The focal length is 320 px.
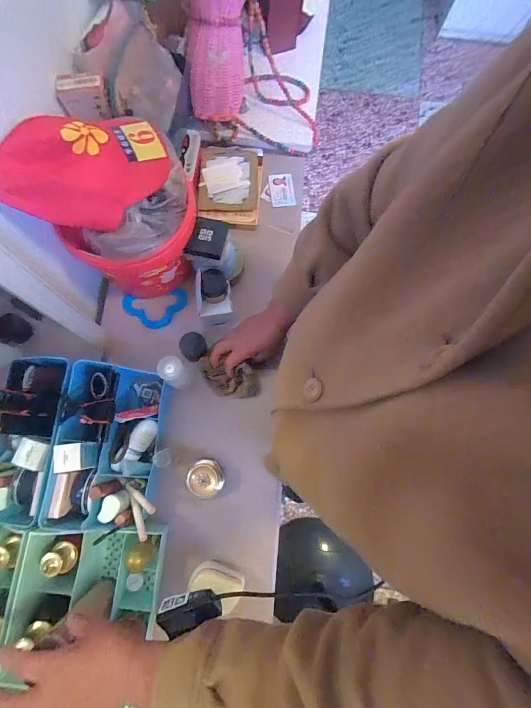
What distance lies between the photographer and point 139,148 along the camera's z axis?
46.9cm

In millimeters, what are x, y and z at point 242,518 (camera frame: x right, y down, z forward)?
(-48, 317, 604)

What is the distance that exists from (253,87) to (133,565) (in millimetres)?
1052

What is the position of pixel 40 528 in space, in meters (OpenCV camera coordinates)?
(-0.329, 0.255, 0.433)

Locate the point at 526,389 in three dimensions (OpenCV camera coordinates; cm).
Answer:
(12.0, 1.8, 16.1)

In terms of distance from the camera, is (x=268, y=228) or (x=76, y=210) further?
(x=268, y=228)

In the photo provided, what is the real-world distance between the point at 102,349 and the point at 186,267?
0.24 metres

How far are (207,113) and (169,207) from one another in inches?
15.21

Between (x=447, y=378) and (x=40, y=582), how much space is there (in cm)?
61.2

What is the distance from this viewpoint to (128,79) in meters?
0.59

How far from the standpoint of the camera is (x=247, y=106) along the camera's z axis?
0.81 m

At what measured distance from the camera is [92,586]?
489 millimetres

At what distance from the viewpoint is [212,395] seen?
0.64 m

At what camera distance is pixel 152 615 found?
1.493ft

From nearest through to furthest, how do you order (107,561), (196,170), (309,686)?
(309,686)
(107,561)
(196,170)

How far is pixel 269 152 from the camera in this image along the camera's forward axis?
2.634 ft

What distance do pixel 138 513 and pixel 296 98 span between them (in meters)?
1.00

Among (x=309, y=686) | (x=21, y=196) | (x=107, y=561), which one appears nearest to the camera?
(x=309, y=686)

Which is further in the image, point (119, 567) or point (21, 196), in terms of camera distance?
point (119, 567)

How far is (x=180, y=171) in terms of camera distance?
54.3 cm

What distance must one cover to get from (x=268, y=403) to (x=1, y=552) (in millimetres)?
489

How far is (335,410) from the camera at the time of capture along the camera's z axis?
26.2 centimetres

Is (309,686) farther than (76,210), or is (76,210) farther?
(76,210)
